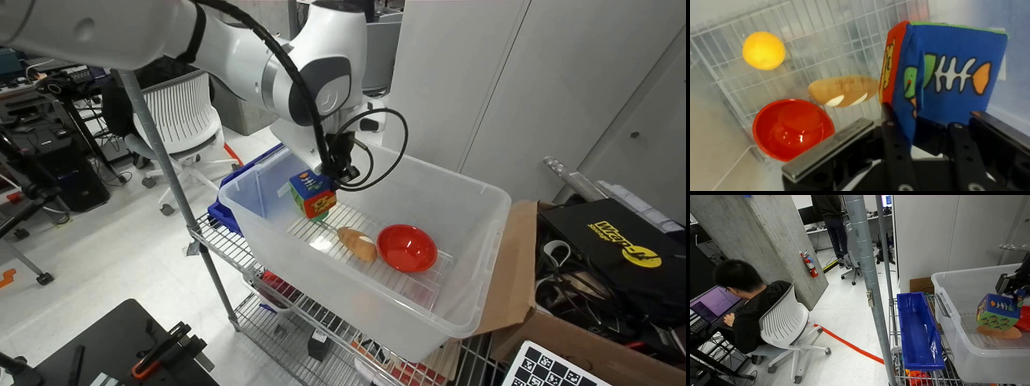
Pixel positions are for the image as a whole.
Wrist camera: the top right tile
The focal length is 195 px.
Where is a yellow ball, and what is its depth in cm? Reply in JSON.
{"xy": [763, 50], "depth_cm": 31.0}
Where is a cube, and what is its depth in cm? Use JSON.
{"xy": [955, 74], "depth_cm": 13.5}
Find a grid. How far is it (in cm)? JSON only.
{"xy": [812, 54], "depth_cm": 38.1}
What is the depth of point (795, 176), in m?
0.081
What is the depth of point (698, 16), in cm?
33.4
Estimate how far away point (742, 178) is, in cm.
39.1
